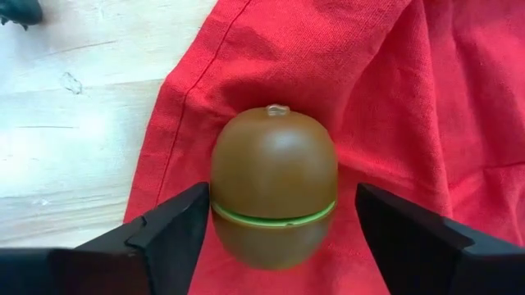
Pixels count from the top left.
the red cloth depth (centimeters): 11
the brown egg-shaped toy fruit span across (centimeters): 5
